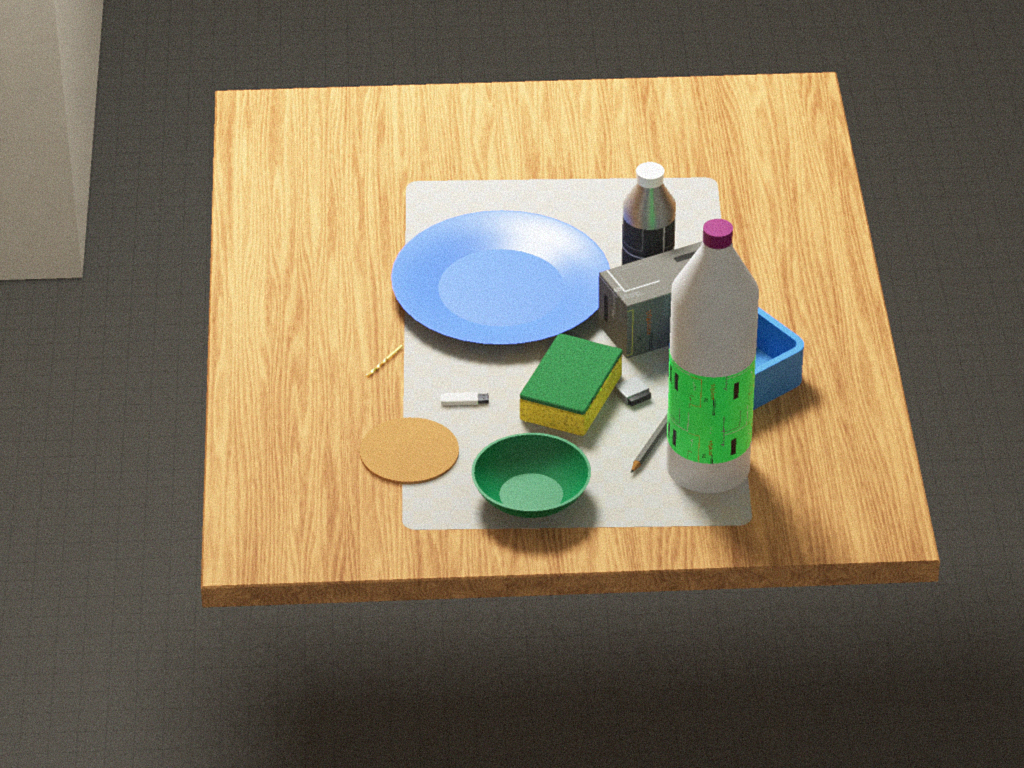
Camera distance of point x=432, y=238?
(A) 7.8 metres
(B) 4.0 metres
(B) 4.0 metres
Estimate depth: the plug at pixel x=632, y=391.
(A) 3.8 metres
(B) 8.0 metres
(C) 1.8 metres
(A) 3.8 metres
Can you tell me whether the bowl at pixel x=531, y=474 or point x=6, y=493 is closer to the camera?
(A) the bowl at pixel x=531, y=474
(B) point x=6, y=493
(A) the bowl at pixel x=531, y=474
